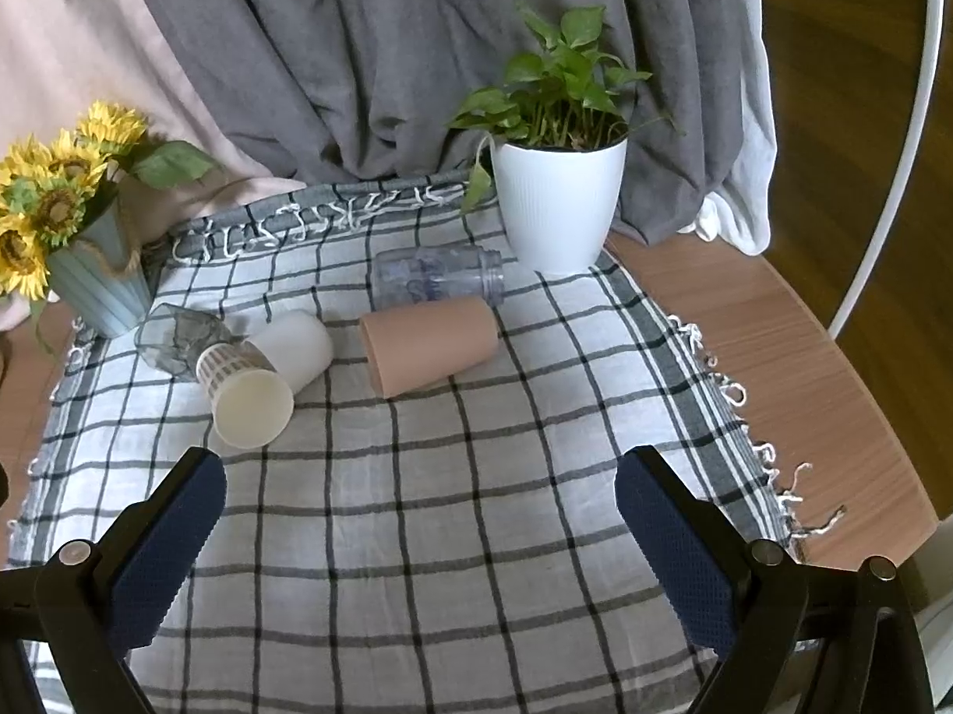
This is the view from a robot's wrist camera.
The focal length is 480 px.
(1) In which horizontal direction must the plain white cup near 298,349 be translated to be centred in the frame?
Solution: Right.
(2) Can you confirm whether the tan paper cup near 419,345 is narrower than 10 cm? (yes/no)
Solution: Yes.
(3) Moving the sunflower vase near 94,275 horizontally to reach the plain white cup near 298,349: right or left?
Solution: Right.
(4) In the image, to move the checked cloth near 419,581 to the sunflower vase near 94,275, is the direction down or up?
Solution: Up.
(5) In terms of distance from the camera, is the checked cloth near 419,581 closer or farther than the sunflower vase near 94,275?
Solution: Closer.
(6) Pick the sunflower vase near 94,275 as your reference: is the checked cloth near 419,581 to the left or to the right in the frame?
Solution: Right.
(7) In relation to the white plant pot near 558,198, is the sunflower vase near 94,275 right or left in the image?
Solution: Left.
